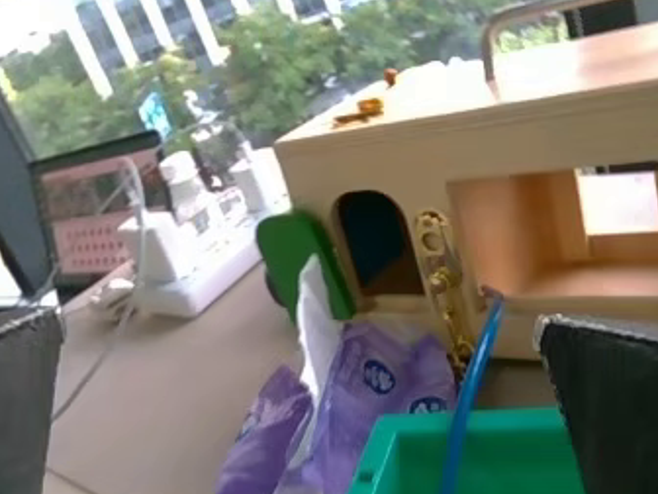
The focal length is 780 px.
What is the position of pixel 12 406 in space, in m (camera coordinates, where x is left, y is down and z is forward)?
(0.034, 0.017, 0.079)

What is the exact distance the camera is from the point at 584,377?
3.86 inches

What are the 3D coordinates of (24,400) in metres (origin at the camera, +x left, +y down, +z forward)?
(0.034, 0.017, 0.083)

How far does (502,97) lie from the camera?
1.190 feet

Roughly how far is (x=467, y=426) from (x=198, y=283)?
1.363ft

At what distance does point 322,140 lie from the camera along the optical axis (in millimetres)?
423

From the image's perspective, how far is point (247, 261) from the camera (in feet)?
2.320

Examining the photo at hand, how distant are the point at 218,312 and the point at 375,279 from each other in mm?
245

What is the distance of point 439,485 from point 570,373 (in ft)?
0.638

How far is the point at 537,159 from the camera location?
359 millimetres

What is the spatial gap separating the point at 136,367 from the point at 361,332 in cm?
26.4

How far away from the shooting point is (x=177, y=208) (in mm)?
692

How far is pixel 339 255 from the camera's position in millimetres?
448

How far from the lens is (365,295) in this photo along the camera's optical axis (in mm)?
458

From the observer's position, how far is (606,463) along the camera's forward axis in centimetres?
9.3

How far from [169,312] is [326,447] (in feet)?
1.225

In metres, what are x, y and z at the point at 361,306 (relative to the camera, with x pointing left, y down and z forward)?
(-0.018, 0.035, 0.456)
